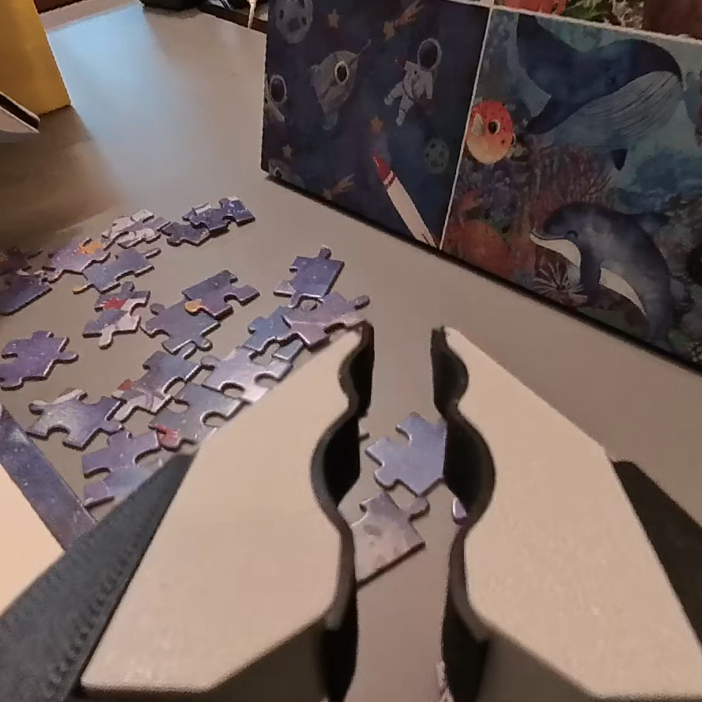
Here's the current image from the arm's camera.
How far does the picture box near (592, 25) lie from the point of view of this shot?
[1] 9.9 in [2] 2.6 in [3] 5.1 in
1
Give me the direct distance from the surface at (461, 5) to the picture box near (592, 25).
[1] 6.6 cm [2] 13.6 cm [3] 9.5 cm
1
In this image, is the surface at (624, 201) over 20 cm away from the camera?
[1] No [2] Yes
2
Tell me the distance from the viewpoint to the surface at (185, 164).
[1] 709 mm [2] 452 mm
2
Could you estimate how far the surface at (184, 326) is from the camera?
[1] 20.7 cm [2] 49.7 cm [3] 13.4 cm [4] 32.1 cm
4
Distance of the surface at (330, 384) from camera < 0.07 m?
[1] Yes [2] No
2
